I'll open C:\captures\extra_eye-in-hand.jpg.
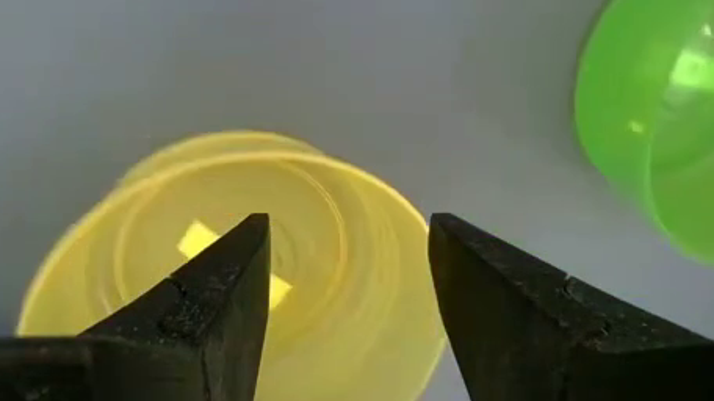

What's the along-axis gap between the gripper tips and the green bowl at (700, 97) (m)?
0.09 m.
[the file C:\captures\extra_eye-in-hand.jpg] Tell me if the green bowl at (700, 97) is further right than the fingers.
Yep.
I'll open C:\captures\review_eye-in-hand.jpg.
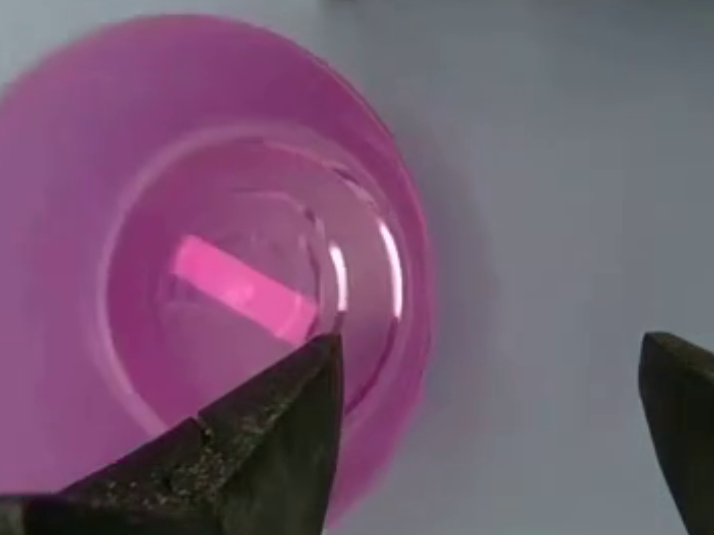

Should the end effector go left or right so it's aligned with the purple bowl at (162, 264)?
Left.
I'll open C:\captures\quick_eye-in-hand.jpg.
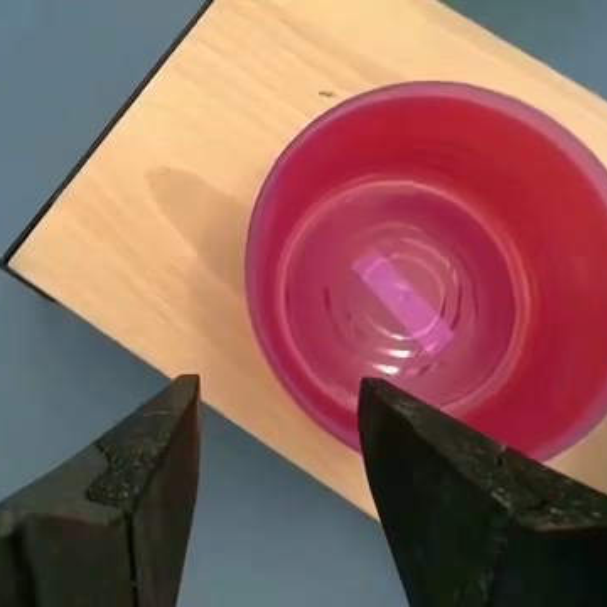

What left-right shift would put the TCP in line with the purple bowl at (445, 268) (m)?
Right 0.07 m.
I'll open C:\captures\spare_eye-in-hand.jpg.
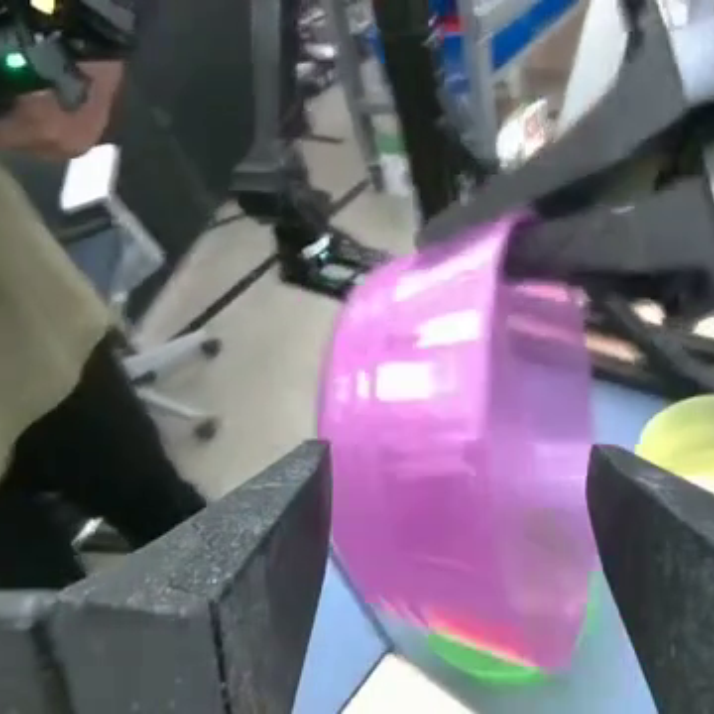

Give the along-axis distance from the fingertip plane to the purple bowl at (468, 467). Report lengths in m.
0.02 m.
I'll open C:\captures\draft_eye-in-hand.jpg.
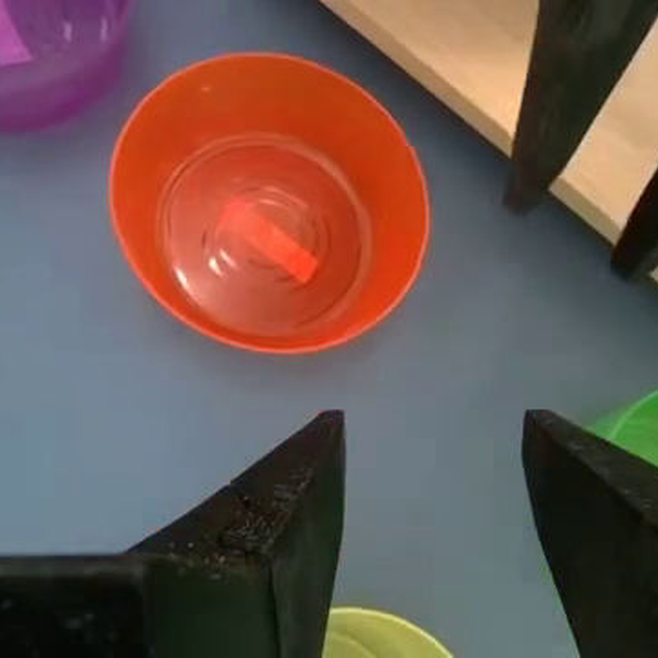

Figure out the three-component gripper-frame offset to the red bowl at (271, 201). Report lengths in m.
Left 0.06 m / up 0.02 m / forward 0.16 m.
